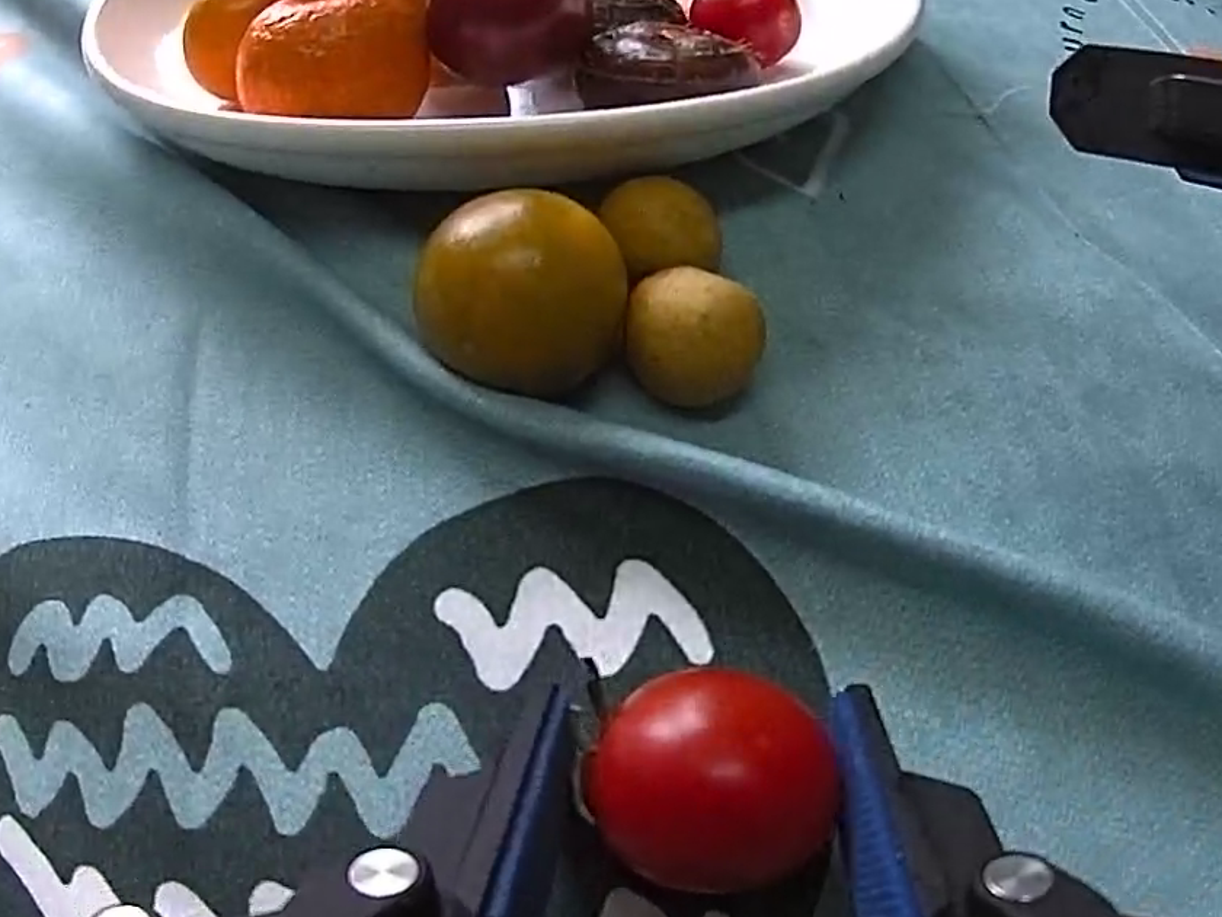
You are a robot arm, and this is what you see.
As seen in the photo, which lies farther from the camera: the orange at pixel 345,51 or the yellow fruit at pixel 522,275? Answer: The orange
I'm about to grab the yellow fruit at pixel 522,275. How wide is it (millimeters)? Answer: Roughly 37 millimeters
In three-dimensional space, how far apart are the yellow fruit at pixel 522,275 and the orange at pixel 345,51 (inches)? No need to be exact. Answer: Roughly 3 inches
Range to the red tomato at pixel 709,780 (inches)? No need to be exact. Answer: Roughly 4 inches
